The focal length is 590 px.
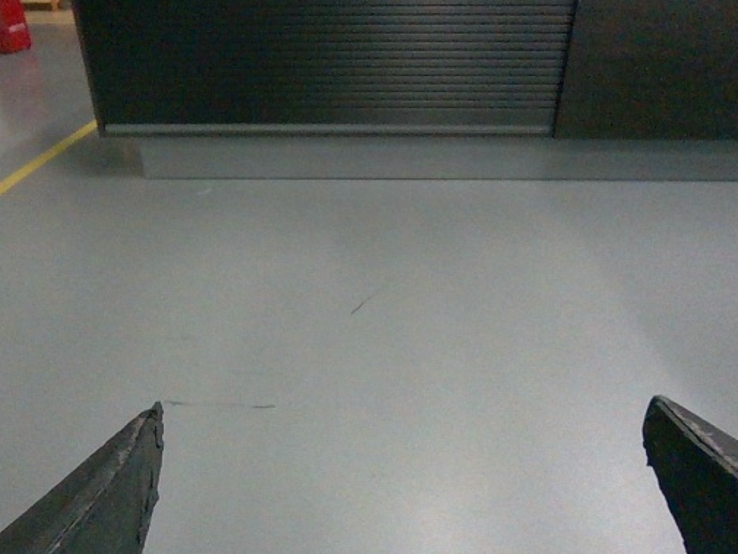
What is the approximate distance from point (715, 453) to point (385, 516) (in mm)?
750

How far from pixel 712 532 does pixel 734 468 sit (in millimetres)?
11

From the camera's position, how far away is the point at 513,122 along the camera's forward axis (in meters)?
1.70

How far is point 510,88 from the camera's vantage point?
5.436 feet

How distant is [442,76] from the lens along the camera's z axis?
5.398 feet

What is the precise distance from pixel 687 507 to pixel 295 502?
2.520 feet

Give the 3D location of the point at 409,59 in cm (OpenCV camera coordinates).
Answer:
(11.2, -59.6, 162.5)

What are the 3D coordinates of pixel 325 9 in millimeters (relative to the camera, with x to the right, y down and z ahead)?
(-116, -708, 1564)

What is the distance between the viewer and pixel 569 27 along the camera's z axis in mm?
1574

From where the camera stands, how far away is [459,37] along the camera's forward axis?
159.4cm

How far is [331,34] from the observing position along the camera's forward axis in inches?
62.76

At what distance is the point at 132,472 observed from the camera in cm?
8.4

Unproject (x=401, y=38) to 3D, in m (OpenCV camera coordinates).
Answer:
(0.087, -0.642, 1.599)

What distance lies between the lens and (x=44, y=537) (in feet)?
0.23

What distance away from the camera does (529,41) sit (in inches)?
62.72

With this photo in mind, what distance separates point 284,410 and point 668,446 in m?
0.90
